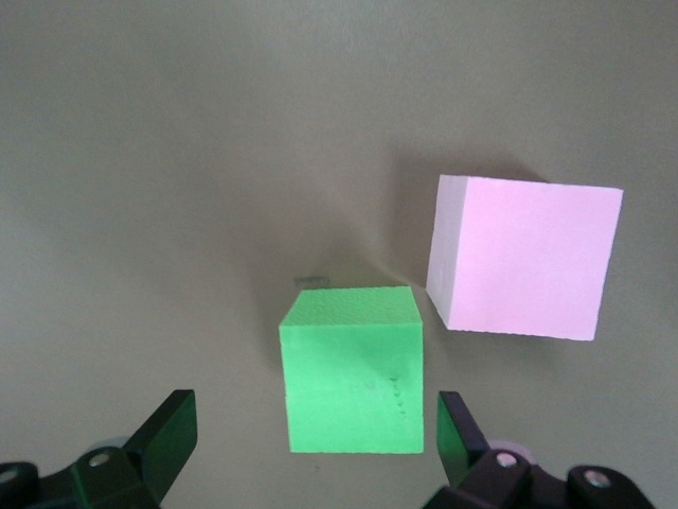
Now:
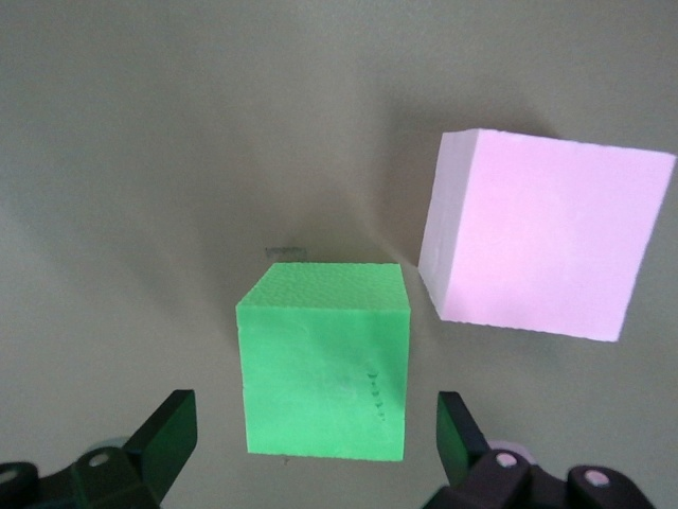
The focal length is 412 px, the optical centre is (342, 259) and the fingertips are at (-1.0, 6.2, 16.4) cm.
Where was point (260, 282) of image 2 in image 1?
[294, 306]
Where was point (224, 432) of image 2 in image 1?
[265, 434]
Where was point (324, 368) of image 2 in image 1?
[353, 374]
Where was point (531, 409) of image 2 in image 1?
[531, 407]
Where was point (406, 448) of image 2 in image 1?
[425, 441]
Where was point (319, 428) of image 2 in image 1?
[350, 428]
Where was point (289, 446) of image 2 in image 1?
[326, 445]
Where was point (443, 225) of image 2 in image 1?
[445, 252]
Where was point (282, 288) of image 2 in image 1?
[314, 311]
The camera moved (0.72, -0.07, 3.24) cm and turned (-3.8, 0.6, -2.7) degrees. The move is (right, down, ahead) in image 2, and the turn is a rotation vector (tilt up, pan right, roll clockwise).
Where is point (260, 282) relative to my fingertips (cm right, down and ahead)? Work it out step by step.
Match in image 1: (294, 306)
Lens distortion: small
With the camera's turn undone = (294, 306) rotated by (3.8, -0.6, 2.7) degrees = (288, 276)
Parallax in x = 288 - 260 = 28 px
Pixels from centre = 288 - 342 = -54 px
Depth = (focal length * move right - pixels from centre * move ahead) / parallax = (412 * 0.72 - (-54) * 3.24) / 28 = (296.64 - (-174.96)) / 28 = 471.6 / 28 = 16.8 cm
Right of the camera = (x - centre x) * depth / focal length = (260 - 342) * 16.8 / 412 = -3.3 cm
Down from the camera = (y - centre y) * depth / focal length = (282 - 259) * 16.8 / 412 = 0.9 cm
Offset = (right, down, depth) - fingertips = (-3.3, 0.9, 16.8) - (-1.0, 6.2, 16.4) = (-2.3, -5.3, 0.4) cm
If I closed now, would that point be between the fingertips? no
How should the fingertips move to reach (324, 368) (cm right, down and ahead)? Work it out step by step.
Match in image 1: (353, 374)
Lens distortion: small
With the camera's turn undone = (353, 374) rotated by (3.8, -0.6, 2.7) degrees = (344, 345)
Parallax in y = 345 - 368 = -23 px
Pixels from centre = 345 - 259 = 86 px
Depth = (focal length * move down - pixels from centre * move ahead) / parallax = (412 * (-0.07) - 86 * 3.24) / (-23) = (-28.84 - 278.64) / (-23) = -307.48 / (-23) = 13.4 cm
Right of the camera = (x - centre x) * depth / focal length = (324 - 342) * 13.4 / 412 = -0.6 cm
Down from the camera = (y - centre y) * depth / focal length = (368 - 259) * 13.4 / 412 = 3.5 cm
Offset = (right, down, depth) - fingertips = (-0.6, 3.5, 13.4) - (-1.0, 6.2, 16.4) = (0.4, -2.7, -3.0) cm
If I closed now, would that point be between the fingertips? no
